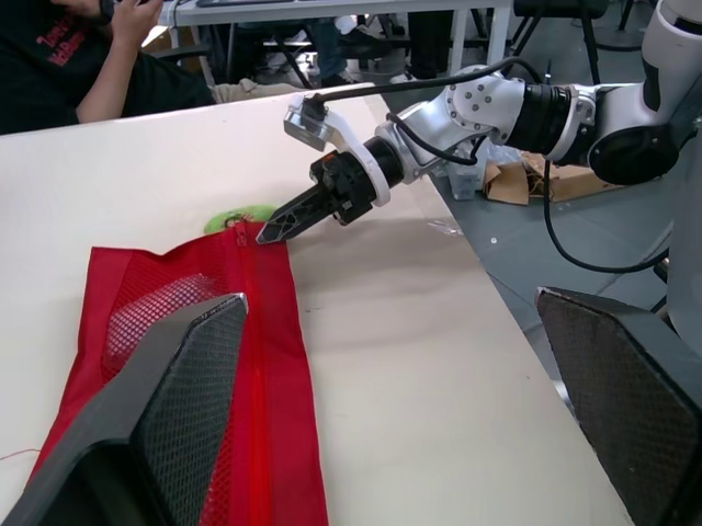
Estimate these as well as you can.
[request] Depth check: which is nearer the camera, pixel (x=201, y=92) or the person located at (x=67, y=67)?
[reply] the person located at (x=67, y=67)
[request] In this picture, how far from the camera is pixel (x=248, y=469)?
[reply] 24.4 cm
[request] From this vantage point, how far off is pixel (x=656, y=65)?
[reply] 28.3 cm
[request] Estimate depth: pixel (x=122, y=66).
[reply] 86.3 cm
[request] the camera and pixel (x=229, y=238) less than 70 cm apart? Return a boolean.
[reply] true
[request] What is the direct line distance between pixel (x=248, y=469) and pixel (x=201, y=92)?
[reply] 102.1 cm
